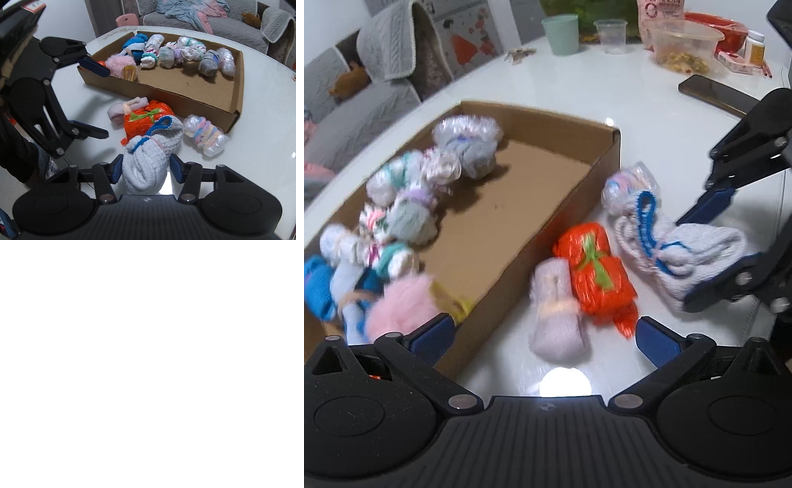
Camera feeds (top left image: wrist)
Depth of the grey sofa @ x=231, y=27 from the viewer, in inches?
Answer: 26.7 in.
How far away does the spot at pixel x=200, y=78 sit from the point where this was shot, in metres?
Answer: 0.234 m.
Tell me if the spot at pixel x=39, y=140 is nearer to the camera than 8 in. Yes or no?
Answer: Yes.
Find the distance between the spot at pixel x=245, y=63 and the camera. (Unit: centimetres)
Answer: 26.6 cm.
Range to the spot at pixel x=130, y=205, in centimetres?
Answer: 5.0 cm.
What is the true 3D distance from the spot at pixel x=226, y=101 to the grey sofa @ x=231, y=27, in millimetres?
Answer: 981 mm.
